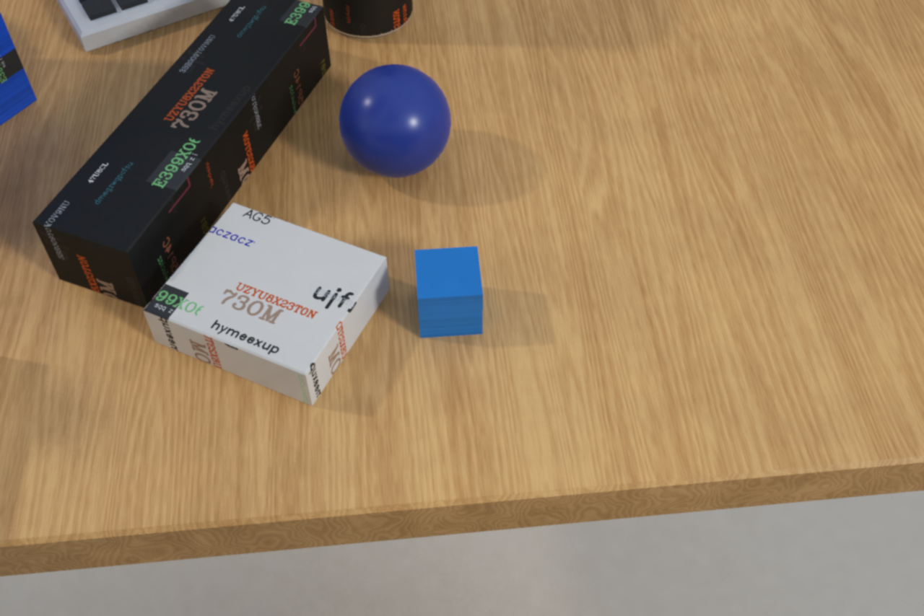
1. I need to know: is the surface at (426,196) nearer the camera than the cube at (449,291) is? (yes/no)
no
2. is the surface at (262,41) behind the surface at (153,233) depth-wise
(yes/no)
yes
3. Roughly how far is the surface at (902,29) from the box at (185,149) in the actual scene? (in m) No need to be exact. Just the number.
0.42
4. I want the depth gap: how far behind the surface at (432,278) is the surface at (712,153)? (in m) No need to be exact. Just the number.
0.09
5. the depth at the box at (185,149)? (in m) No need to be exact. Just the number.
0.50
